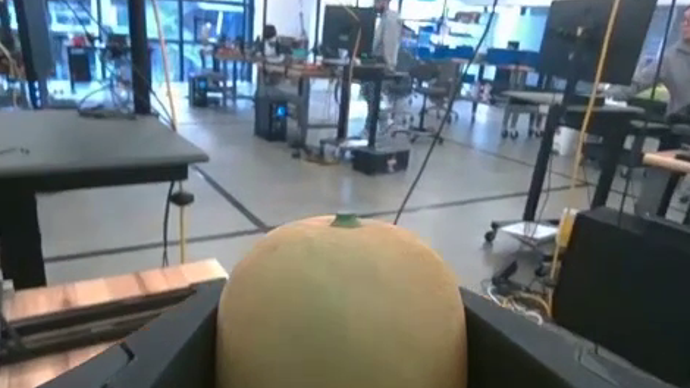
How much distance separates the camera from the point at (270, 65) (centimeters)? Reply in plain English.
From where the picture was taken, the point at (270, 65) is about 540.5 cm away.
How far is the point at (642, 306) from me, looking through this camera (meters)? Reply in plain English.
Seen from the camera, the point at (642, 306) lies at a depth of 2.087 m.
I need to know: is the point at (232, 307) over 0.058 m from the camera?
Yes.
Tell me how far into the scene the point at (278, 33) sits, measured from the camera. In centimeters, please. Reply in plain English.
The distance from the camera to the point at (278, 33) is 576.5 cm.
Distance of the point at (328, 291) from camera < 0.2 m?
Yes.
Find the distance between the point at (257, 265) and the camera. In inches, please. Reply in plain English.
In this image, the depth of the point at (257, 265) is roughly 3.5 in.
